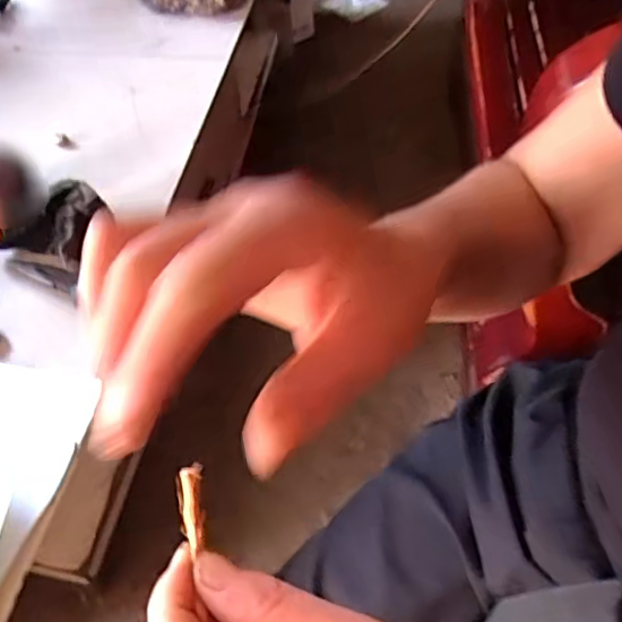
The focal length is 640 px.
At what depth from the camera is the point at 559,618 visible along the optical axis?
1.462 feet

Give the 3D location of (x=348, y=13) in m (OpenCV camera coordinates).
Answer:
(0.090, -0.799, 1.711)

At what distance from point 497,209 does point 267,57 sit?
125.6 centimetres

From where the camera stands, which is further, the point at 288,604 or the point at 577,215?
the point at 577,215

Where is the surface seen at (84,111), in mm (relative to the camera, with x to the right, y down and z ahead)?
(-281, -246, 754)

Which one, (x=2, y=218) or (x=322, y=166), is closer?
(x=2, y=218)

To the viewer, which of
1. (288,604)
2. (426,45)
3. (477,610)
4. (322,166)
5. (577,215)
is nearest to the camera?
(288,604)

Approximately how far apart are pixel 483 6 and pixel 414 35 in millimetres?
813

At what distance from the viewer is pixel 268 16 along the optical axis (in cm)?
144.8

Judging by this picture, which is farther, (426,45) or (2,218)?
(426,45)

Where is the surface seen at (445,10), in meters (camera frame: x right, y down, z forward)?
(0.373, -0.871, 1.882)

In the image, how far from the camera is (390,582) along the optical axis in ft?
1.634

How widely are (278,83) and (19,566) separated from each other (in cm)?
160.9

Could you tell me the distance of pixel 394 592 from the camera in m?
0.495

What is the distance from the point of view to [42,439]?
527mm

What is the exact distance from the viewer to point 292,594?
0.208 m

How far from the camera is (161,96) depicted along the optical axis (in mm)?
812

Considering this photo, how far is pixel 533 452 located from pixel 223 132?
3.757 feet

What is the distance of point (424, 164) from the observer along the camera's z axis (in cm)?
269.4

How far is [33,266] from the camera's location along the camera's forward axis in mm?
599

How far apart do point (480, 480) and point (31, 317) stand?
42.2 cm

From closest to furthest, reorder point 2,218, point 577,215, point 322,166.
point 577,215, point 2,218, point 322,166

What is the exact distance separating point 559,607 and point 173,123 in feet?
2.127
